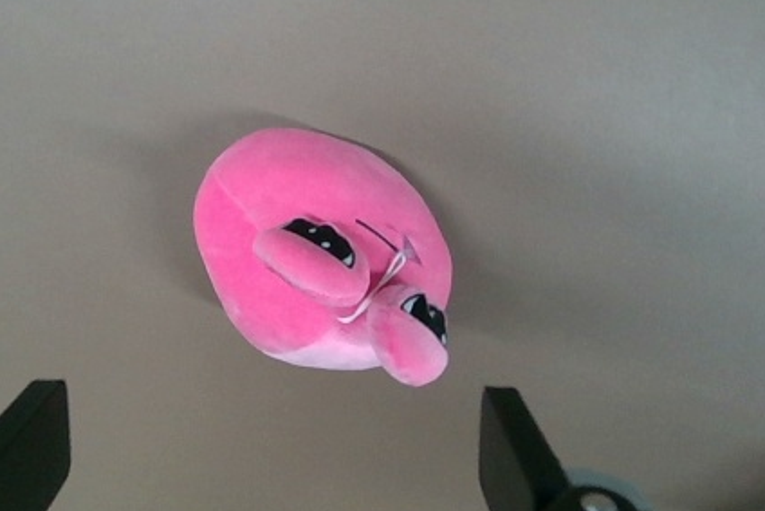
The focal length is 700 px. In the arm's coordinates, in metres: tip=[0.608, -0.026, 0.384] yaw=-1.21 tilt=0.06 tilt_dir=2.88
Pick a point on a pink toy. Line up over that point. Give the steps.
Pink toy: pixel (320, 242)
Going straight down, the gripper lands at: (313, 225)
Error right in the picture ≈ 0.003 m
Error up in the picture ≈ -0.006 m
Picture right, in the arm's axes = (cos(yaw), sin(yaw)) = (cos(-1.21), sin(-1.21)) = (0.353, -0.936)
Picture up, in the arm's axes = (-sin(yaw), cos(yaw)) = (0.936, 0.353)
Move = error right × picture right + error up × picture up = 0.003 × (0.353, -0.936) + (-0.006) × (0.936, 0.353) = (-0.005, -0.005) m
Target = tip + move = (0.608, -0.026) + (-0.005, -0.005) = (0.603, -0.031) m
Length of the move = √((-0.005)² + (-0.005)²) = 0.007 m
Already lined up (within 0.02 m)? 0.007 < 0.02, so yes
